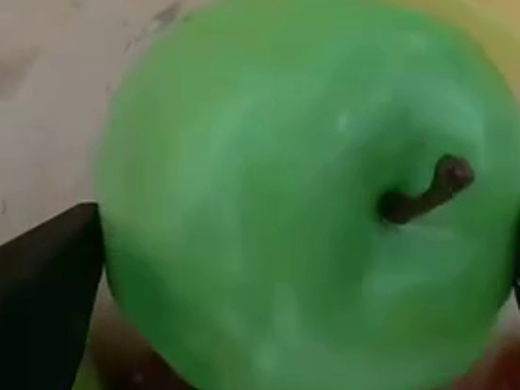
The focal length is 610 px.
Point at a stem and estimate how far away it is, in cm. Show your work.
Pixel: (402, 206)
Opposite edges: (385, 218), (467, 164)
Apparent span = sqrt((467 - 385)^2 + (218 - 164)^2) = 98 px
True span ≈ 1.3 cm
Depth = focal length * true span / apparent span = 610 * 1.3 / 98 = 8.1 cm
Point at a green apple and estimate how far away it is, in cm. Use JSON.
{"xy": [313, 166], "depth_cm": 7.8}
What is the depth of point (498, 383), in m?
0.156
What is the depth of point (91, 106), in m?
0.150
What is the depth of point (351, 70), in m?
0.081
